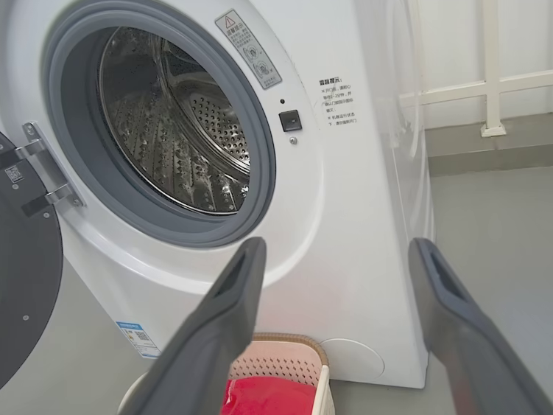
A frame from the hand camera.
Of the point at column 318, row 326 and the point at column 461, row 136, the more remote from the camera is the point at column 461, row 136.
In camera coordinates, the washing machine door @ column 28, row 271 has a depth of 52.2 cm.
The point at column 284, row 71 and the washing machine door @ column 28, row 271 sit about 43.8 cm from each other.
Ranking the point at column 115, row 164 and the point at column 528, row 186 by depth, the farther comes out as the point at column 528, row 186.
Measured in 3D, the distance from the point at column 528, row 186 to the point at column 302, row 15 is 82.8 cm.
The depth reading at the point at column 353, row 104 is 31.4 cm.
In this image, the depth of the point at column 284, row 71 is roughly 34.0 cm.
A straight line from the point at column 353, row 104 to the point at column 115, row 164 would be 39.9 cm long.
